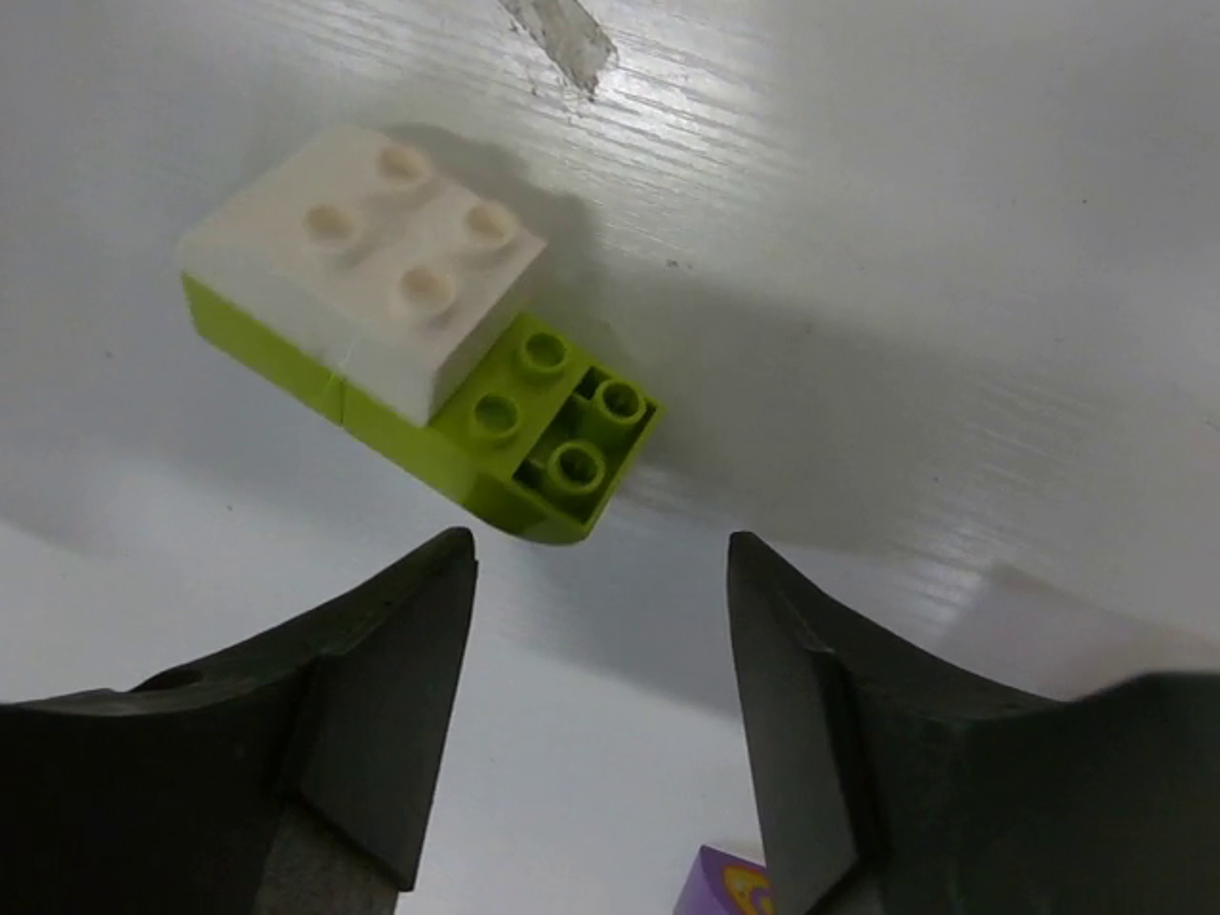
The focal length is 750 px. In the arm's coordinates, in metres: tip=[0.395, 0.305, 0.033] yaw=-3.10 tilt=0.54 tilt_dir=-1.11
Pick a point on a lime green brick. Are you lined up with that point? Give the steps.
Lime green brick: at (530, 447)
Going straight down, the gripper lands at: (616, 515)
Gap right in the image ≈ -0.005 m
Gap up in the image ≈ 0.028 m
Image right, in the arm's axes = (cos(yaw), sin(yaw)) = (cos(-3.10), sin(-3.10)) = (-0.999, -0.042)
Image up, in the arm's axes = (-sin(yaw), cos(yaw)) = (0.042, -0.999)
Move = gap right × image right + gap up × image up = -0.005 × (-0.999, -0.042) + 0.028 × (0.042, -0.999) = (0.006, -0.028) m
Target = tip + move = (0.395, 0.305) + (0.006, -0.028) = (0.401, 0.277) m
Length of the move = √(0.006² + (-0.028)²) = 0.029 m
Lined up (within 0.02 m)? 0.029 ≥ 0.02, so no
